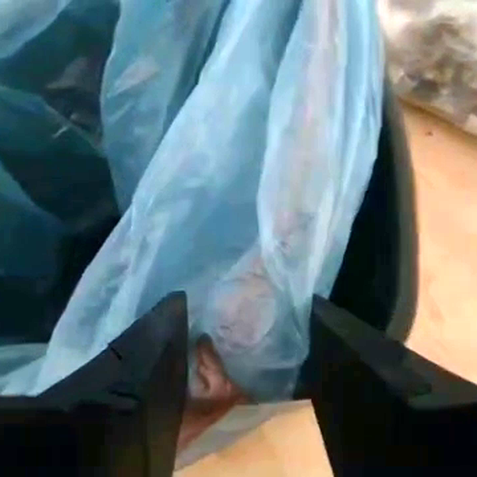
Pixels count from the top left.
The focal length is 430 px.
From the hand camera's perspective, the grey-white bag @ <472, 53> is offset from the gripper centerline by 0.08 m up.
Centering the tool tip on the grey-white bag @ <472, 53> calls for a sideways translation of 0.24 m right.
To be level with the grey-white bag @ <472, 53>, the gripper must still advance 0.33 m.
